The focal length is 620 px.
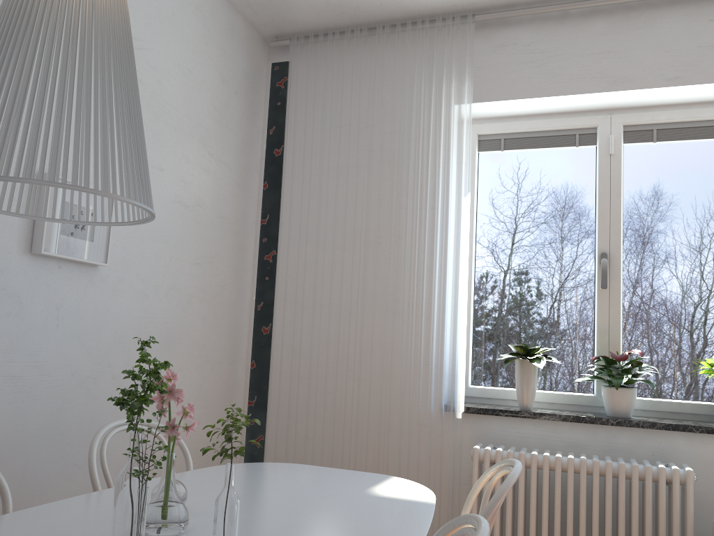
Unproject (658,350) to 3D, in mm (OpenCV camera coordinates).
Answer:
(1439, 339, 2951)

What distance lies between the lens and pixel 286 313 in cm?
325

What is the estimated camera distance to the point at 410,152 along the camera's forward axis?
3.15 meters

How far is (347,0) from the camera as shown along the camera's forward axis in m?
3.09

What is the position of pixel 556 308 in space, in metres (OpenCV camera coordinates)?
(1.01, 0.15, 3.13)

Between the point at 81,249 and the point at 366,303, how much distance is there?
1388 millimetres

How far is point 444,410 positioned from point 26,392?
69.2 inches

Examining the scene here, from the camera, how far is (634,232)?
305cm

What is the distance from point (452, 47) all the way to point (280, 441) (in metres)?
2.19

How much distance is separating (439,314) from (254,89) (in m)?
1.63

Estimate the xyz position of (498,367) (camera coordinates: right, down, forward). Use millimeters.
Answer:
(731, 456, 3186)

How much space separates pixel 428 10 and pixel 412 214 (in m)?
1.05

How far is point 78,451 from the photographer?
225 cm

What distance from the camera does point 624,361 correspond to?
299cm

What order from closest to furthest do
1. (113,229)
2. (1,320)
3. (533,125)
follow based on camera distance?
(1,320)
(113,229)
(533,125)

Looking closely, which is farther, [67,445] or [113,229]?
[113,229]

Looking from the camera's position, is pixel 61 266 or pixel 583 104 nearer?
pixel 61 266

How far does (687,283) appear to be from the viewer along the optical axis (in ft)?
9.66

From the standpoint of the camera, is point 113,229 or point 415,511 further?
point 113,229

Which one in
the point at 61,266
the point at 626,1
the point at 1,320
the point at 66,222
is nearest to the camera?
the point at 66,222

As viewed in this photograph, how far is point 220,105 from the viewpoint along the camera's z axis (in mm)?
3114

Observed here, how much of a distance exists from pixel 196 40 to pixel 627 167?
7.19 ft

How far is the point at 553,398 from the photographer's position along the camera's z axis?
3.04m
